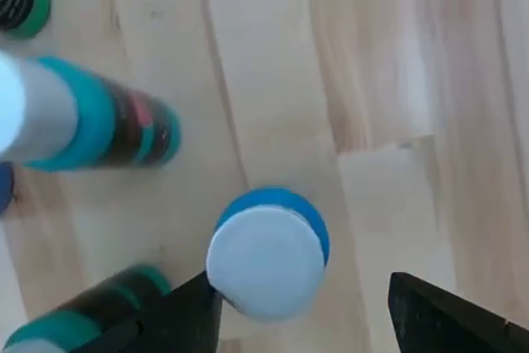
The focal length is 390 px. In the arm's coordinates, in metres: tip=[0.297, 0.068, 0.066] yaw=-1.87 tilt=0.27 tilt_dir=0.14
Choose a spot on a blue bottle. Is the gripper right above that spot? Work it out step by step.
Blue bottle: at (269, 259)
Spot straight below the gripper: (308, 286)
Offset right in the image ~ -0.009 m
Offset up in the image ~ 0.011 m
Image right, in the arm's axes = (cos(yaw), sin(yaw)) = (cos(-1.87), sin(-1.87)) = (-0.295, -0.956)
Image up, in the arm's axes = (-sin(yaw), cos(yaw)) = (0.956, -0.295)
Move = offset right * image right + offset up * image up = -0.009 * (-0.295, -0.956) + 0.011 * (0.956, -0.295) = (0.013, 0.005) m
New position = tip + move = (0.297, 0.068) + (0.013, 0.005) = (0.310, 0.073) m
Distance to move = sqrt(0.013**2 + 0.005**2) = 0.014 m
Lined up (within 0.02 m)? 0.014 < 0.02, so yes
